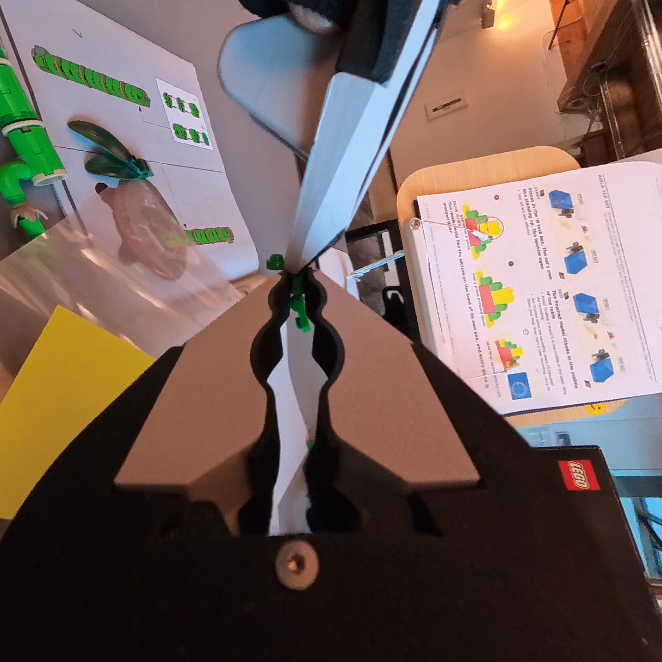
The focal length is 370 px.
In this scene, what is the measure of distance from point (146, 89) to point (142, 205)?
9.7 cm

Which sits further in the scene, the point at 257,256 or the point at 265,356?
the point at 257,256

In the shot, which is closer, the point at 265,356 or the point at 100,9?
the point at 265,356

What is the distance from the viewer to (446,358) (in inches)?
18.45

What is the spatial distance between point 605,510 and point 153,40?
536 mm

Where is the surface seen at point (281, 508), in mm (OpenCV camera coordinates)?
(-46, 152, 333)

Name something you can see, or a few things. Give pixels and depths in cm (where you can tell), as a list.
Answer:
- yellow card (51, 405): 12.3 cm
- printed sheet (580, 284): 47.9 cm
- clear sheet (3, 294)

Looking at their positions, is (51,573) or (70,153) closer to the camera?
(51,573)

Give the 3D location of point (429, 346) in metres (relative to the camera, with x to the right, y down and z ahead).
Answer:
(0.118, 0.016, 0.472)

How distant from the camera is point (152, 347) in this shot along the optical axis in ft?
0.72

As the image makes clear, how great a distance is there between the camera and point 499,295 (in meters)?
0.48

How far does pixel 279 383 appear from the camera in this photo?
0.36 m

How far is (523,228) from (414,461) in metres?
0.49

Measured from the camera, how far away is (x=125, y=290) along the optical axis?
0.684 feet

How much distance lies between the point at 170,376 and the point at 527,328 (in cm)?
48.1

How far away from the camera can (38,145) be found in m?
0.16

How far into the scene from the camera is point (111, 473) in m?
0.07

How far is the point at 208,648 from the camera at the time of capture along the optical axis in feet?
0.15
